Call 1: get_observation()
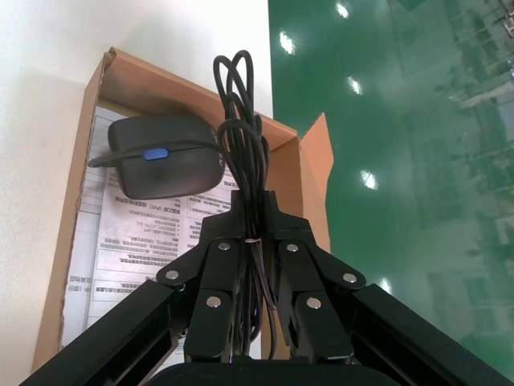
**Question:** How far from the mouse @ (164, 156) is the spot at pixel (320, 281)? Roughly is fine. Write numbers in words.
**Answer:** Sixteen centimetres

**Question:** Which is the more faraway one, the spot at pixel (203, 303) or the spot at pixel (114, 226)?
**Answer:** The spot at pixel (114, 226)

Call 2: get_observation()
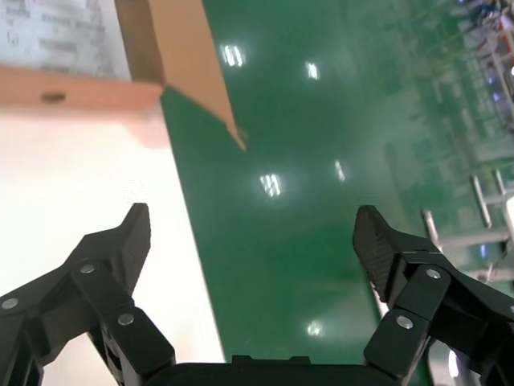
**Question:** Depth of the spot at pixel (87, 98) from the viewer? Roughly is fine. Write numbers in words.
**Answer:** Twenty-eight centimetres

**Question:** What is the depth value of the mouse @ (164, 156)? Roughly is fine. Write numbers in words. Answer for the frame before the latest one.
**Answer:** Twenty-three centimetres

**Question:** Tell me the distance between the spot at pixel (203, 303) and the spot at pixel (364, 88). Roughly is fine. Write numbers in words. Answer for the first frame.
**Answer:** Two hundred twenty centimetres

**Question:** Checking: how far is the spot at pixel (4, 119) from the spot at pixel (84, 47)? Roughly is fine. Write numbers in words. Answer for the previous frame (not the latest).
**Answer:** Eight centimetres

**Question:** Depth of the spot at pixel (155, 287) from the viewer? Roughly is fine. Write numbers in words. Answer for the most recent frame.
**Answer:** Thirty-one centimetres

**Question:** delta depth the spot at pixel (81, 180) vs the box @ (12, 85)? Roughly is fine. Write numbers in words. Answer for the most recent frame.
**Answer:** Five centimetres

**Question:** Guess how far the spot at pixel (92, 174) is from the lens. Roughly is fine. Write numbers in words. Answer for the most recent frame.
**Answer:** Twenty-nine centimetres

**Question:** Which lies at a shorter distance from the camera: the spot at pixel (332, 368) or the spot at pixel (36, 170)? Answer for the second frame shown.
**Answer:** The spot at pixel (332, 368)

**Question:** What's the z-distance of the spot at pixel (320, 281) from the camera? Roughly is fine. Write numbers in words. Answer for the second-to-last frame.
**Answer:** Ten centimetres

